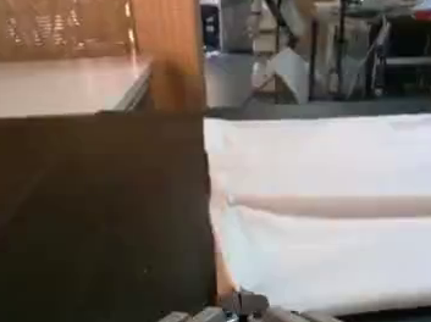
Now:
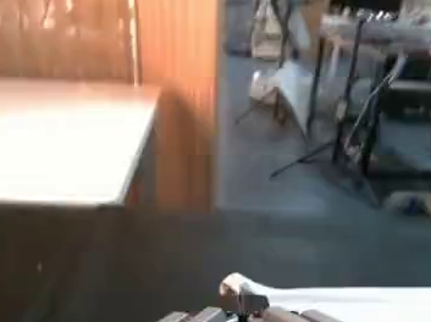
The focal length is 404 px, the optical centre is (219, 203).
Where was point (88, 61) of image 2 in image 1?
[91, 41]
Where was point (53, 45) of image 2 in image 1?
[61, 36]
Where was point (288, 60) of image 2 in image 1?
[285, 48]
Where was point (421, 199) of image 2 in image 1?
hidden
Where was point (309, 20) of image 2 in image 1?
[301, 7]
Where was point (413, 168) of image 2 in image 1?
hidden
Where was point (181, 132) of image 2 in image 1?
[175, 92]
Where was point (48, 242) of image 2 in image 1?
[62, 130]
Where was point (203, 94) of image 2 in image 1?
[189, 53]
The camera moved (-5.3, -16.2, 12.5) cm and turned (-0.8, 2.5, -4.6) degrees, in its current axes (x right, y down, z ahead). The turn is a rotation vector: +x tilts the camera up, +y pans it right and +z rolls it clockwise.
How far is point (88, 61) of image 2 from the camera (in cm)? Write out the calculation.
Match in image 1: (91, 41)
Lens distortion: small
With the camera's turn undone = (91, 41) rotated by (0.8, -2.5, 4.6) degrees = (85, 21)
Shift in y = 21 - 61 = -40 px
Pixels from centre = 21 - 203 = -182 px
Depth = (focal length * move down - pixels from centre * move ahead) / shift = (404 * (-16.2) - (-182) * 12.5) / (-40) = (-6544.8 - (-2275)) / (-40) = -4269.8 / (-40) = 106.7 cm
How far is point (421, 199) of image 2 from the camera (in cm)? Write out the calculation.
Match in image 1: hidden, so can't triangulate
Estimated depth ~ 219.8 cm
